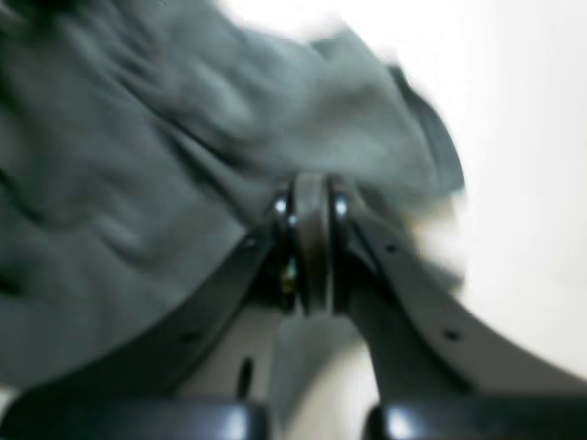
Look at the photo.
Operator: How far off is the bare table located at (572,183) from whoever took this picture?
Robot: 0.229 meters
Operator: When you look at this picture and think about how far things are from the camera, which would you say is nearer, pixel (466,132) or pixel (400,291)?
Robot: pixel (400,291)
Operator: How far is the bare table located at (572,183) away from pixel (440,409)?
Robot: 0.274 meters
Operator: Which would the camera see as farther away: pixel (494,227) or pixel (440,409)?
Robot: pixel (494,227)
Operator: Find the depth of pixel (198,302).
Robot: 0.067 meters
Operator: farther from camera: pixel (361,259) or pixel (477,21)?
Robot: pixel (477,21)
